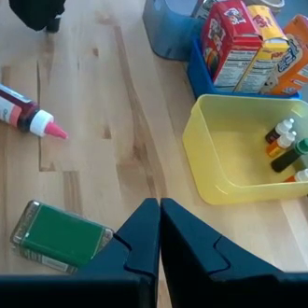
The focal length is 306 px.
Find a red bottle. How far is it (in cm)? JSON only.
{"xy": [3, 101], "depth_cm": 32.3}
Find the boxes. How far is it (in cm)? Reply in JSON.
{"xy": [259, 52], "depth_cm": 36.7}
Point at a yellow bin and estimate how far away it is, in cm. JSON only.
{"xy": [213, 155], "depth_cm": 33.1}
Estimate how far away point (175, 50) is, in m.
0.47
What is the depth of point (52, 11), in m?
0.33
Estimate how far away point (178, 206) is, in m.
0.10
